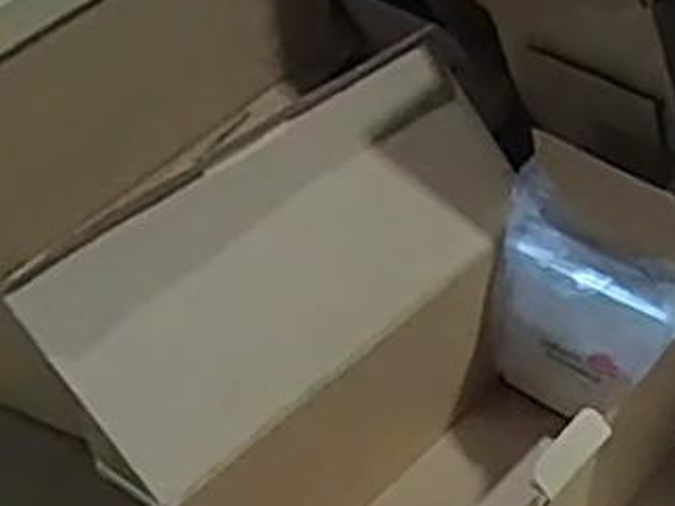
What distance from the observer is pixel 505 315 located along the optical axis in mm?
535

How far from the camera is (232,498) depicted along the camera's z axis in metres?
0.438

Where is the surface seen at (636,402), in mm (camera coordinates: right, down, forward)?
(118, 59, 458)

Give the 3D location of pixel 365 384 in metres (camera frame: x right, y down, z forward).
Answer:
(0.012, 0.052, 0.474)

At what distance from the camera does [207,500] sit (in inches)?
16.77

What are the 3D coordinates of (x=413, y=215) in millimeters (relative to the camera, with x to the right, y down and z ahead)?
(32, -15, 492)

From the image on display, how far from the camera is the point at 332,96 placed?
19.20 inches

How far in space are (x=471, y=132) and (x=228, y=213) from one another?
12.2 cm

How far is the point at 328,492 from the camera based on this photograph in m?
0.488

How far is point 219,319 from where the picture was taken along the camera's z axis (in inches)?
17.27

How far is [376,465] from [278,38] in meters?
0.210

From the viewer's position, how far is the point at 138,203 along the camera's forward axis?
1.434 feet

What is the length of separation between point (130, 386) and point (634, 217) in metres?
0.203

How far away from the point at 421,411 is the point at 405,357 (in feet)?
0.145

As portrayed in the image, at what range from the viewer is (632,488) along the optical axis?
0.511 meters

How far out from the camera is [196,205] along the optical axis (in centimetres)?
44.4

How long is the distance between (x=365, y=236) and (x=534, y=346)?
0.354 ft
